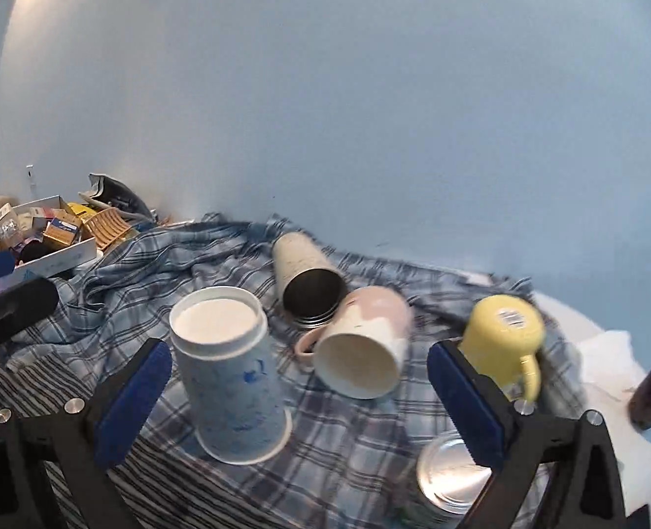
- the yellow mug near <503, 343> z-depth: 237 mm.
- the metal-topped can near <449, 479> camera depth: 142 mm.
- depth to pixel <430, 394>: 281 mm.
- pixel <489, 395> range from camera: 75 mm.
